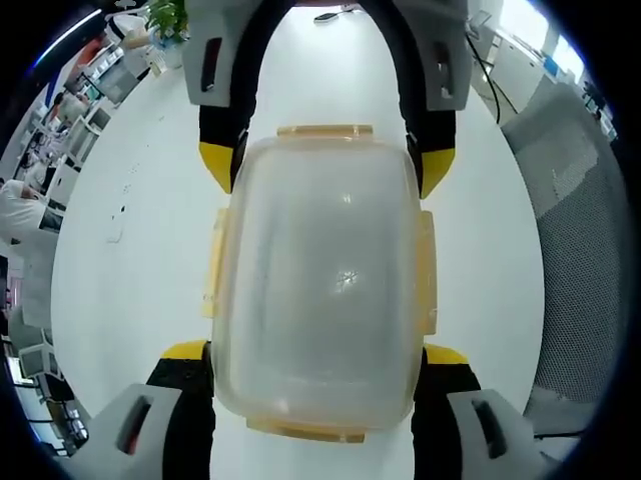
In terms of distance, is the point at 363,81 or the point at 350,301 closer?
the point at 350,301

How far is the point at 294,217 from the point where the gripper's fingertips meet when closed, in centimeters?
6.9

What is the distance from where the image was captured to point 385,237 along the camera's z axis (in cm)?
11.4

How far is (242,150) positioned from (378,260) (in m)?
0.096

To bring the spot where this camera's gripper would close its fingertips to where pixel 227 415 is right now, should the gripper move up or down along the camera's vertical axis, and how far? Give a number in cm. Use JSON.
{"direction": "down", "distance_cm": 11.3}

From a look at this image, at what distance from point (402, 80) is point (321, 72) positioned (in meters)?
0.268

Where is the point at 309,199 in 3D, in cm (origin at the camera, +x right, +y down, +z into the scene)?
(-0.5, -2.9, 12.7)

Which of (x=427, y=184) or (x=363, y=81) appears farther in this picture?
(x=363, y=81)

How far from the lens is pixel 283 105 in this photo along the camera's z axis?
0.232 meters

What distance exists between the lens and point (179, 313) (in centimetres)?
17.6

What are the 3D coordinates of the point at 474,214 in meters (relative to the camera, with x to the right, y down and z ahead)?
(0.156, -0.033, 0.167)

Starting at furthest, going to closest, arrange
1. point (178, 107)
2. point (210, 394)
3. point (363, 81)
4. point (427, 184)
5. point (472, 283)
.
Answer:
point (178, 107)
point (363, 81)
point (472, 283)
point (427, 184)
point (210, 394)

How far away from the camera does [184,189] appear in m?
0.215

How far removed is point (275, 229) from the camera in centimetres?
12.5

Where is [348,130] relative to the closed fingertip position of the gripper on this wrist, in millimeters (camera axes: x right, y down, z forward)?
(23, -128, 0)

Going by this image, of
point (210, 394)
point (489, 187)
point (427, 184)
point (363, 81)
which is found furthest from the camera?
point (363, 81)

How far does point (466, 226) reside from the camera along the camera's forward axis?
0.165 meters

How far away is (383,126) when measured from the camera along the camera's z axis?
0.670 ft

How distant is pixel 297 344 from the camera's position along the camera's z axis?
0.103 m

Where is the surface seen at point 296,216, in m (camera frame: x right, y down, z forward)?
(-0.012, -0.019, 0.125)

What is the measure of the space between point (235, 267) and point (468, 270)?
0.614 ft

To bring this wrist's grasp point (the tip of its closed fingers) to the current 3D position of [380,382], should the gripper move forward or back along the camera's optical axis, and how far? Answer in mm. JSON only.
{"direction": "back", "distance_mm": 33}

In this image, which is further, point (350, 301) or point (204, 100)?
point (350, 301)

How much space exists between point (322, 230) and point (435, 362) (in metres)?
0.092

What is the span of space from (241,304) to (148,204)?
238 mm

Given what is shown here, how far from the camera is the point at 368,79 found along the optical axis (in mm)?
233

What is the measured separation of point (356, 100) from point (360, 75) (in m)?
0.077
